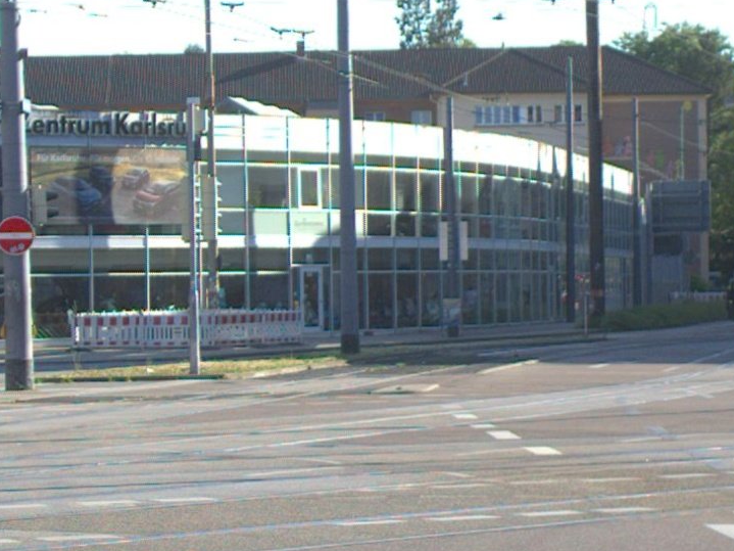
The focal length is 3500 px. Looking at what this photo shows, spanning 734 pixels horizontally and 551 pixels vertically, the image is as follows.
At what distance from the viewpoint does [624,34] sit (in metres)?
60.5

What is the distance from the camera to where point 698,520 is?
2322 cm

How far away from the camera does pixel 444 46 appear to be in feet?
200

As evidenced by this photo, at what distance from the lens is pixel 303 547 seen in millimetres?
20961

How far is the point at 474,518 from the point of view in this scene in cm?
2321

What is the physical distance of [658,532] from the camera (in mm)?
22219

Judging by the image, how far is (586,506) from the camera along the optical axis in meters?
24.4

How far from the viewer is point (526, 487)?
2728 centimetres
